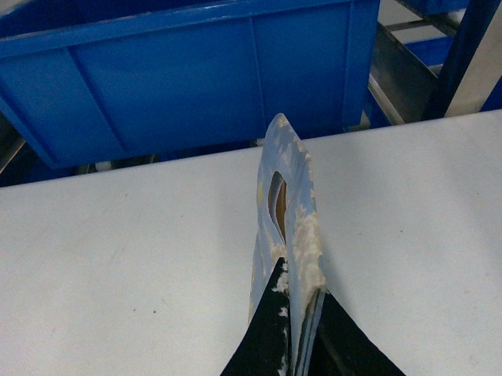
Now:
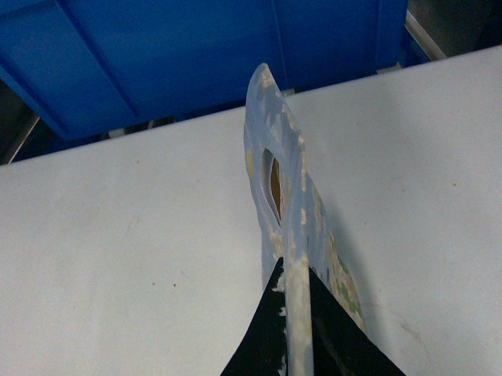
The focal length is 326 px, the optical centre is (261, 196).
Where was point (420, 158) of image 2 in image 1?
[377, 207]
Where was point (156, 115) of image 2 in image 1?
[144, 151]
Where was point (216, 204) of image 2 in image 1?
[198, 239]
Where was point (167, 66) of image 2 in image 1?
[158, 109]
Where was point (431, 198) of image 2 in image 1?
[385, 242]
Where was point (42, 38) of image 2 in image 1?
[45, 77]
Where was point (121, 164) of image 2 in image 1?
[109, 196]
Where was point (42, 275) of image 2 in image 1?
[22, 300]
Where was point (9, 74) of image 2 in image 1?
[6, 106]
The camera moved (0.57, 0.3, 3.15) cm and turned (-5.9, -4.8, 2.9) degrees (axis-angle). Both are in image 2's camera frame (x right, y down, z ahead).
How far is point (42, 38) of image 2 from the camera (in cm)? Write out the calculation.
Same point in image 1: (45, 77)
Lens distortion: small
With the camera's turn undone = (45, 77) rotated by (5.9, 4.8, -2.9) degrees = (68, 55)
Parallax in x = 68 - 42 = 26 px
Pixels from centre = 68 - 261 = -193 px
Depth = (focal length * move right - pixels from centre * move ahead) / parallax = (326 * 0.57 - (-193) * 3.15) / 26 = (185.82 - (-607.95)) / 26 = 793.77 / 26 = 30.5 cm
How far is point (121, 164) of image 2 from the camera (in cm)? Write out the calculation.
Same point in image 1: (109, 196)
Lens distortion: small
With the camera's turn undone = (109, 196) rotated by (5.9, 4.8, -2.9) degrees = (140, 170)
Parallax in x = 140 - 121 = 19 px
Pixels from centre = 140 - 261 = -121 px
Depth = (focal length * move right - pixels from centre * move ahead) / parallax = (326 * 0.57 - (-121) * 3.15) / 19 = (185.82 - (-381.15)) / 19 = 566.97 / 19 = 29.8 cm
